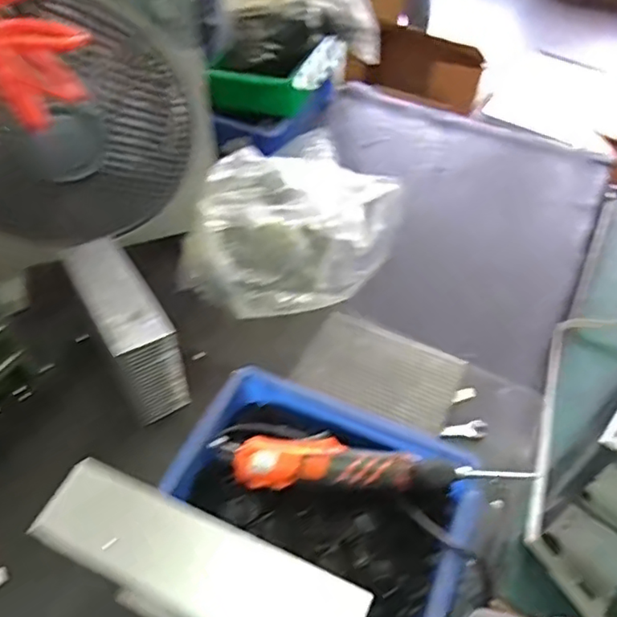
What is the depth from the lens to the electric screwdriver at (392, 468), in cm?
60.3
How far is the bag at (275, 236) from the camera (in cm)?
83.9
